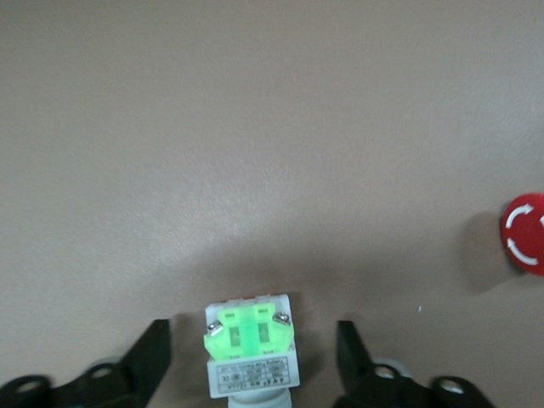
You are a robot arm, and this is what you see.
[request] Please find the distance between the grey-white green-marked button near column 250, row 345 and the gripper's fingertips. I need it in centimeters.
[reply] 2.8 centimetres
